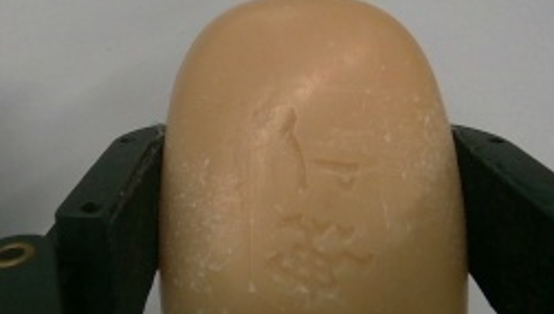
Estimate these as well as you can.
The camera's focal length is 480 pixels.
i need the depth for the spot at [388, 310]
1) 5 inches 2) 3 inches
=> 2
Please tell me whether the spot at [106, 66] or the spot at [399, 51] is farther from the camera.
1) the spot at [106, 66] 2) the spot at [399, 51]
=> 1
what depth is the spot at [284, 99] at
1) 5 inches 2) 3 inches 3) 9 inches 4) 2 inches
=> 2
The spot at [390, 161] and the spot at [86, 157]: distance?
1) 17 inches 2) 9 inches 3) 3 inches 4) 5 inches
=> 4
